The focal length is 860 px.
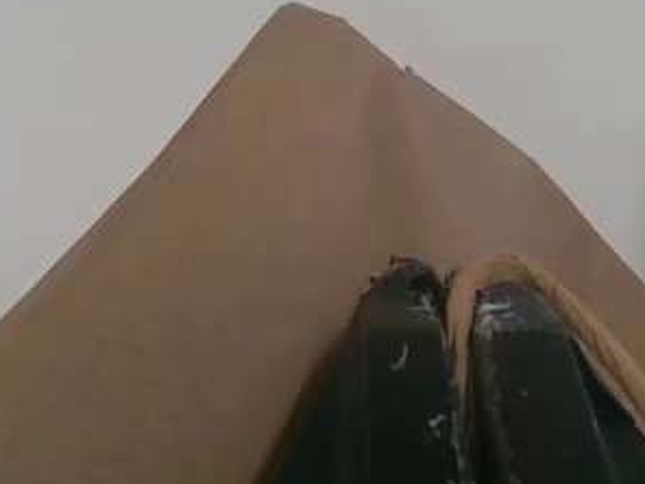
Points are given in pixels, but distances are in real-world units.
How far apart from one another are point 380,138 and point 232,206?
2.6 centimetres

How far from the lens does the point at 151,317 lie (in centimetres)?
9.5

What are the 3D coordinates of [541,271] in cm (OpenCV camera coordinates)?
(2.4, 0.3, 9.4)

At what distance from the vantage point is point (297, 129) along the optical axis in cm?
12.0

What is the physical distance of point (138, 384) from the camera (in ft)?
0.295

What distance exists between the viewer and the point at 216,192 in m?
0.110

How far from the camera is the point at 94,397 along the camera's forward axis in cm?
8.8

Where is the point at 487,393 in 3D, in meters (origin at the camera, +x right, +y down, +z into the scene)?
(0.013, 0.012, 0.069)

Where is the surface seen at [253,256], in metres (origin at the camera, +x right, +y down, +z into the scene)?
(-0.008, 0.002, 0.104)

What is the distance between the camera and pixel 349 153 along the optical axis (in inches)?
4.69

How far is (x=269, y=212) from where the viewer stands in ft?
0.357

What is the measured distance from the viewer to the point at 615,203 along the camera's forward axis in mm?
293

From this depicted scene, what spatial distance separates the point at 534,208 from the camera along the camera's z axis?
0.449ft
